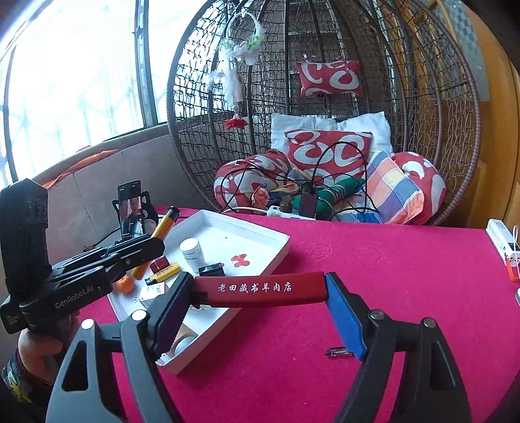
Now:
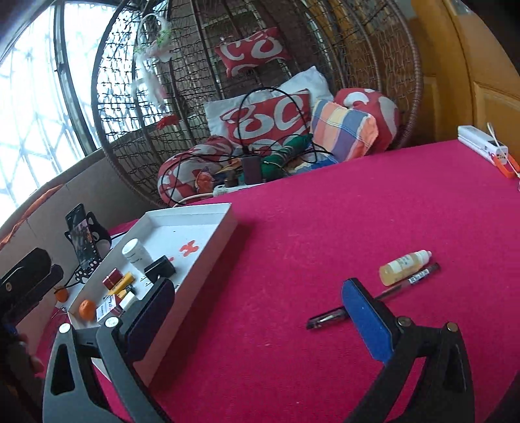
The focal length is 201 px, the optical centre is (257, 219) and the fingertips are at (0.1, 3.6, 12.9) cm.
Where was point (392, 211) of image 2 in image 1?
[412, 283]
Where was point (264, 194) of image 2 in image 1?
[314, 231]
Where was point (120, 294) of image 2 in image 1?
[168, 283]
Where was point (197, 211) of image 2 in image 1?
[253, 229]
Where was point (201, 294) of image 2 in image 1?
[247, 307]
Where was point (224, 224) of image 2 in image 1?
[280, 254]
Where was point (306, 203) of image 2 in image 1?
[348, 254]
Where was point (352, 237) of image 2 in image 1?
[375, 296]
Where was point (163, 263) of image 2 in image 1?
[217, 269]
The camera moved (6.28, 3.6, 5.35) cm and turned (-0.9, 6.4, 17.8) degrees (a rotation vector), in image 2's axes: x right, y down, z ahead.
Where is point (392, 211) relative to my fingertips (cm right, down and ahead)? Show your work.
In image 1: (412, 283)
Lens distortion: too large to triangulate
Depth ~ 22.2 cm
Right of the camera ~ 17.9 cm
Down from the camera ~ -1.2 cm
Offset = (right, down, depth) - fingertips = (17.9, -1.2, 22.2) - (0.1, 3.6, 12.9) = (17.8, -4.8, 9.3) cm
Would the fingertips close on that exact spot? no
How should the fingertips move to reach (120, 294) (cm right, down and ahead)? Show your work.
In image 1: (168, 283)
Lens distortion: too large to triangulate
Depth ~ 25.1 cm
Right of the camera ~ -22.2 cm
Down from the camera ~ 12.0 cm
Offset = (right, down, depth) - fingertips = (-22.2, 12.0, 25.1) - (0.1, 3.6, 12.9) = (-22.3, 8.4, 12.2) cm
Would the fingertips close on that exact spot? no
